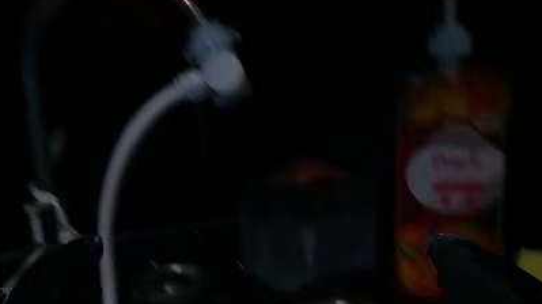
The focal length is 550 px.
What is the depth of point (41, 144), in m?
0.454
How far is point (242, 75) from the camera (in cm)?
38.3
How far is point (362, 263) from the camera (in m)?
0.552
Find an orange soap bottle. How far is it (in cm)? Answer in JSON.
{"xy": [453, 179], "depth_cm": 44.3}
